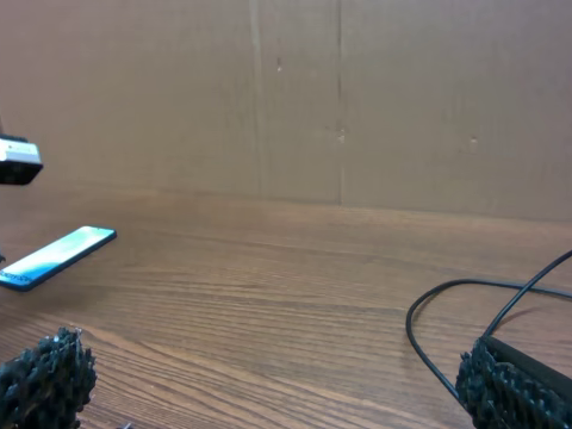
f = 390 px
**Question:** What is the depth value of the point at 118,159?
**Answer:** ~0.792 meters

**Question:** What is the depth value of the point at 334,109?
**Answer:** ~0.595 meters

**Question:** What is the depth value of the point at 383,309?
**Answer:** ~0.401 meters

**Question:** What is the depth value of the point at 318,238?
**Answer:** ~0.549 meters

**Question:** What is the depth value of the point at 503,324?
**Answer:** ~0.366 meters

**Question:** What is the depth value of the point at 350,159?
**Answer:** ~0.615 meters

